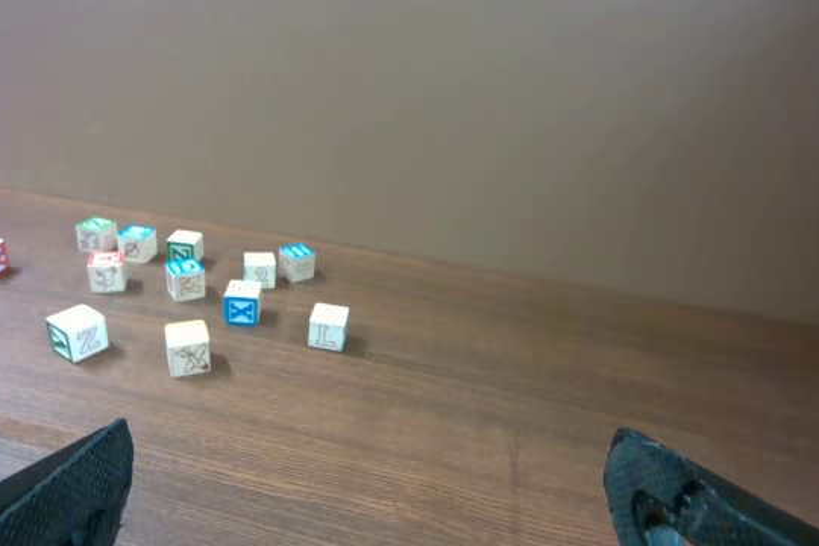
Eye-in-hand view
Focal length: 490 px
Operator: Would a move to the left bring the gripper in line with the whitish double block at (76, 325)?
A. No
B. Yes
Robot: B
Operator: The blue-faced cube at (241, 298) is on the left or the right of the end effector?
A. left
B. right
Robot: A
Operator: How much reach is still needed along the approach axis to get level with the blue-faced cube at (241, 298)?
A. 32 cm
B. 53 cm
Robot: A
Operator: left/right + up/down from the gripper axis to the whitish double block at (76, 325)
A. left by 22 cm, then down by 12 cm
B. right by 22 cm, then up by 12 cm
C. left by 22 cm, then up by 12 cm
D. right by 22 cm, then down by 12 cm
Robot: A
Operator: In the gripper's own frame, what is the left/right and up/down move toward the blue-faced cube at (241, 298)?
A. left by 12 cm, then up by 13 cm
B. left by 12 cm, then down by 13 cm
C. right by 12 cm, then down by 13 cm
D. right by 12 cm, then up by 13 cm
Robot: B
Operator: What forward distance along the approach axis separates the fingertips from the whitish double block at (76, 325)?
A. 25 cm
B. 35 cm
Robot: A
